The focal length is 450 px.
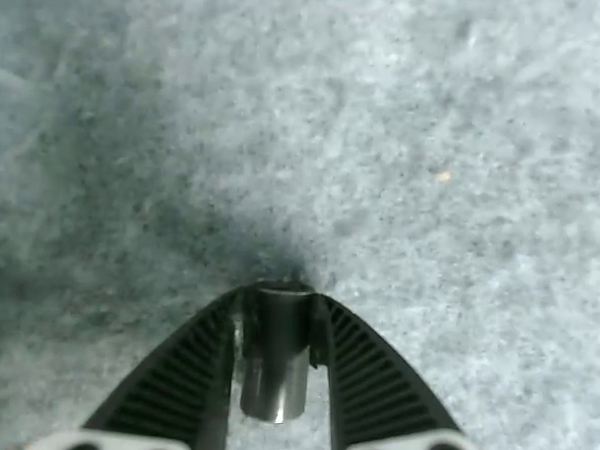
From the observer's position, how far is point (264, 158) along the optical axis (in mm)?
122

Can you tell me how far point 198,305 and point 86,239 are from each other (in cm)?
3.5

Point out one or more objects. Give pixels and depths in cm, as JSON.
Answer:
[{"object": "sleeve", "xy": [276, 351], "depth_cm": 10.9}]

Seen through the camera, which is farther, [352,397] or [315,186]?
[315,186]

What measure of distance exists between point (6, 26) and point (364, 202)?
0.106 m

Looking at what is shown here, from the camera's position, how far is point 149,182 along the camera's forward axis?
122 mm

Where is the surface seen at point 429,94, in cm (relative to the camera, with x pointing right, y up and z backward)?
(3.5, 3.6, -12.2)

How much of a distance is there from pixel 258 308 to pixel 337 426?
3.6cm

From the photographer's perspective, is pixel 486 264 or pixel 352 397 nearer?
pixel 352 397

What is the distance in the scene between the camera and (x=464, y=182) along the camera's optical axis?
124 mm

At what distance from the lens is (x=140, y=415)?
0.080 metres

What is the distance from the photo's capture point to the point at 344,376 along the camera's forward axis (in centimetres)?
9.5

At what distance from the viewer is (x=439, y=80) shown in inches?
4.78

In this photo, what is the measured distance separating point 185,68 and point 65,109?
1.33 inches

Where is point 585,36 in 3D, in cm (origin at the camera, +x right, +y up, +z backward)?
(7.8, 5.2, -12.1)

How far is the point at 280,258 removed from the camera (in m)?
0.125

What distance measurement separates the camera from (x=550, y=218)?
0.411 feet
